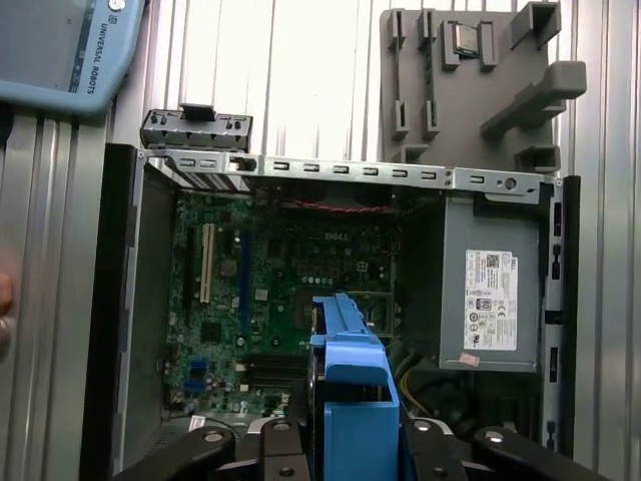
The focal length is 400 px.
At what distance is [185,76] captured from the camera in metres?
0.463

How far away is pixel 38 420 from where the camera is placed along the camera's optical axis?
439mm

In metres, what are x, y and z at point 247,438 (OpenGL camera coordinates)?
(-0.020, -0.054, -0.110)

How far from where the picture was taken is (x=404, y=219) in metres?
0.435

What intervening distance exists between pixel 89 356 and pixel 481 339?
0.291 meters

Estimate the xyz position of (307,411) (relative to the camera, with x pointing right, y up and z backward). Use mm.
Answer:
(-4, -53, -126)

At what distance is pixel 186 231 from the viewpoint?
43.7cm

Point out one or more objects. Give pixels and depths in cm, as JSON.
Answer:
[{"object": "case", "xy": [331, 170], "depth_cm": 29.3}, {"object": "grey power supply", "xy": [491, 291], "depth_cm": 31.1}]

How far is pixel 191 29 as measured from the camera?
0.465 meters

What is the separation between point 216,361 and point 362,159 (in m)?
0.283

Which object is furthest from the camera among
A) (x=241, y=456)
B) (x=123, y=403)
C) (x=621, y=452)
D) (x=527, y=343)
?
(x=621, y=452)

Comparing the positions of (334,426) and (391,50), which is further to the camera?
(391,50)

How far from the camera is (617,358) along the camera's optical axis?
0.473 metres

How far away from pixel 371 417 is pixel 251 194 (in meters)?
0.356

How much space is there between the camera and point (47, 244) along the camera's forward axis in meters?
0.448

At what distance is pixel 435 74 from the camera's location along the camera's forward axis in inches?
18.49

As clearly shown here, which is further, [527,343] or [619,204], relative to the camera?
[619,204]

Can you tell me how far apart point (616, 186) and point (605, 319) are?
6.40 inches
